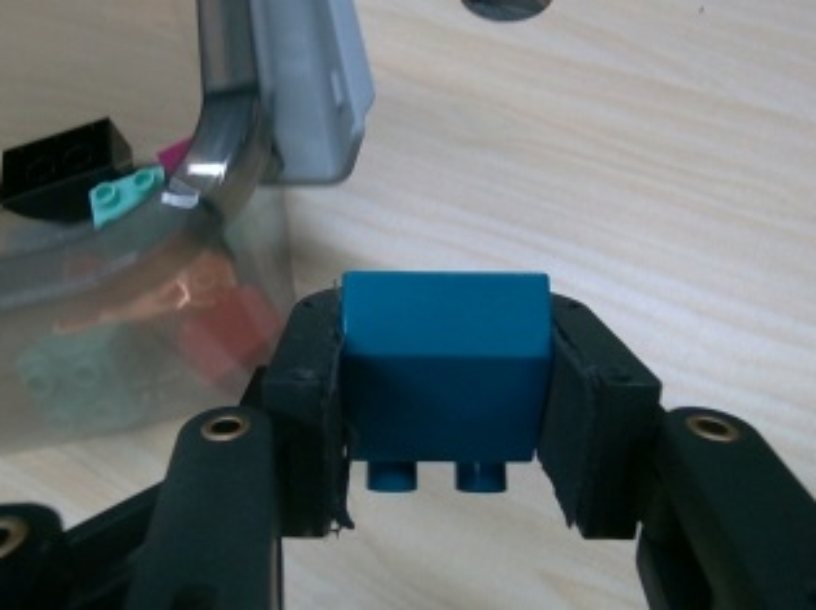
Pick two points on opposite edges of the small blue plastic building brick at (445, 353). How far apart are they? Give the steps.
True size: about 3.0 cm
Edge pixels: (444, 459), (447, 274)
Apparent size = sqrt((447 - 444)^2 + (459 - 274)^2) = 185 px
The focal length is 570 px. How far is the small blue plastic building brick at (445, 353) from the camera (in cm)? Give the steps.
Depth = focal length * true size / apparent size = 570 * 3.0 / 185 = 9.2 cm
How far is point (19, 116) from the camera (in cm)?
28.5
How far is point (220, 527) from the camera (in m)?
0.05
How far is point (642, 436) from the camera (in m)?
0.07
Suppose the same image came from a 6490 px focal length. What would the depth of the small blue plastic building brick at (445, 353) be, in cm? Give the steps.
Depth = focal length * true size / apparent size = 6490 * 3.0 / 185 = 105.2 cm
